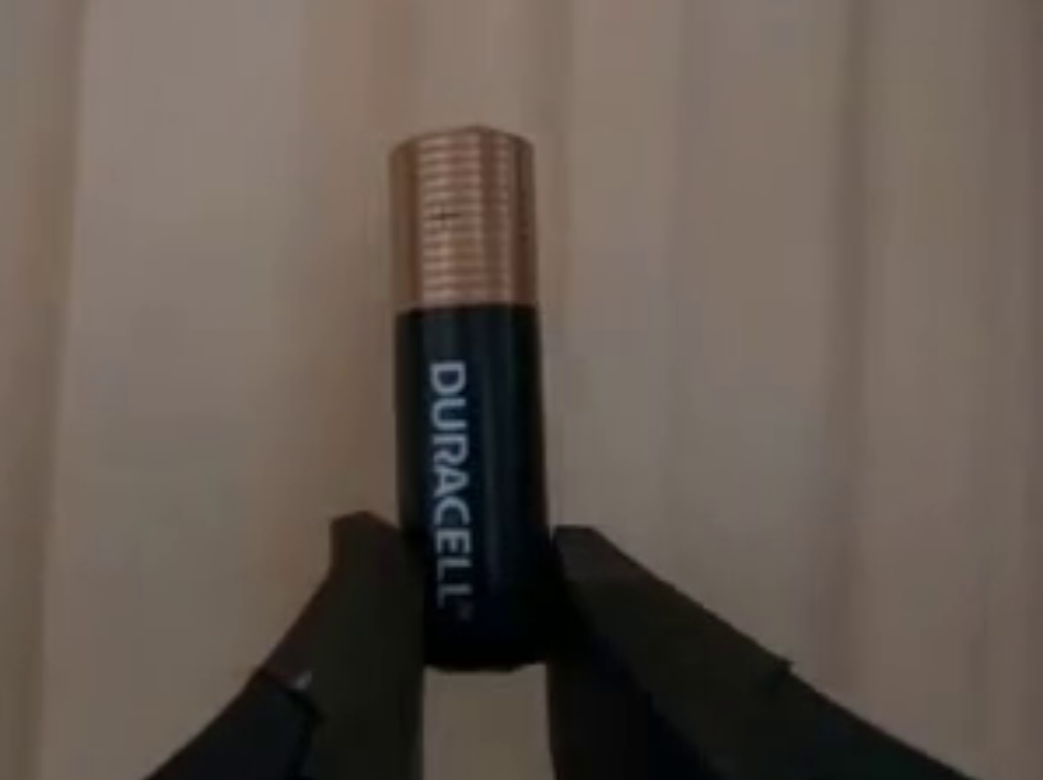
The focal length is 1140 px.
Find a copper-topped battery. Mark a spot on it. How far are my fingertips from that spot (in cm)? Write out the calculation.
Where the fingertips would meet: at (480, 579), depth ≈ 11.0 cm
Copper-topped battery: at (463, 243), depth ≈ 10.1 cm
Ahead = object depth − fingertip depth = 10.1 − 11.0 = -0.9 cm
Right of the fingertips ≈ -0.2 cm
Down from the fingertips ≈ -3.1 cm
Total distance = √(ahead² + right² + down²) = √((-0.9)² + (-0.2)² + (-3.1)²) = 3.2 cm
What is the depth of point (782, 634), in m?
0.127
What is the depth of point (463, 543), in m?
0.096
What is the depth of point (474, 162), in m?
0.102
